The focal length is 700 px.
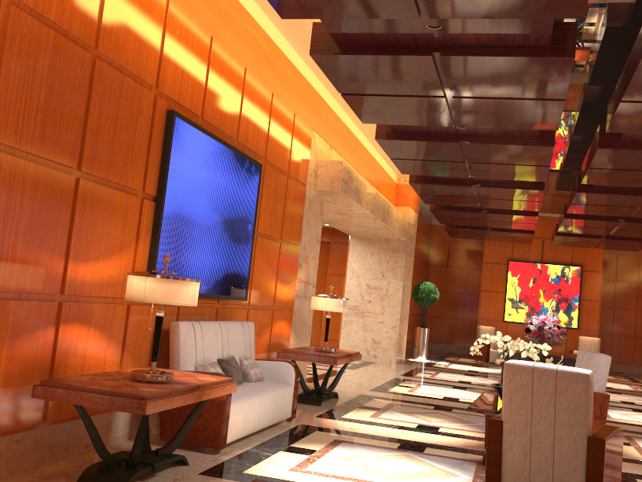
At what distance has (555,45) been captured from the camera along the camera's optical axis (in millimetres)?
5386

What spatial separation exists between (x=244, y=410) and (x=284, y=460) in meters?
0.56

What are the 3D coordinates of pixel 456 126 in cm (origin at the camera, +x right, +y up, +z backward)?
(158, 133, -803)

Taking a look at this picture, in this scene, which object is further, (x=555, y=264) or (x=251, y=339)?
(x=555, y=264)

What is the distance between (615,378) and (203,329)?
1466 cm

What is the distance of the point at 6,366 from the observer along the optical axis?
4.01 metres

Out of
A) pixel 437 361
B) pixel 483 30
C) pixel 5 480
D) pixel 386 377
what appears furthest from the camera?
pixel 437 361

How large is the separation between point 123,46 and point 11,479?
113 inches

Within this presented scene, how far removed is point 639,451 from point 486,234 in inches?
421

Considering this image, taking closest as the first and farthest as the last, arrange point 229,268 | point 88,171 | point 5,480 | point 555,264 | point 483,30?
point 5,480 < point 88,171 < point 483,30 < point 229,268 < point 555,264

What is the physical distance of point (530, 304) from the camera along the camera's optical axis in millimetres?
19046

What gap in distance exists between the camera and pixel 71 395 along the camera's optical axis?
12.9 feet

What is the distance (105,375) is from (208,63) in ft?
9.77

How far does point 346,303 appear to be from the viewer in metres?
8.35

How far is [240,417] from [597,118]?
22.8 feet

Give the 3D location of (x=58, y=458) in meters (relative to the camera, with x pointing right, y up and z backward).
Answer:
(-1.71, -1.42, -4.62)

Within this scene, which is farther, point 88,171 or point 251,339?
point 251,339

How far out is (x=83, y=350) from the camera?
4.71m

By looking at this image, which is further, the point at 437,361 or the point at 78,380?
the point at 437,361

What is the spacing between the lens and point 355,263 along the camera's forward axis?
1573 cm

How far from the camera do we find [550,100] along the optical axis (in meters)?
6.44

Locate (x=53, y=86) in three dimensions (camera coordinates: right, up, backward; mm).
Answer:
(-1597, 919, -4204)

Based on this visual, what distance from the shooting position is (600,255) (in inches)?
738
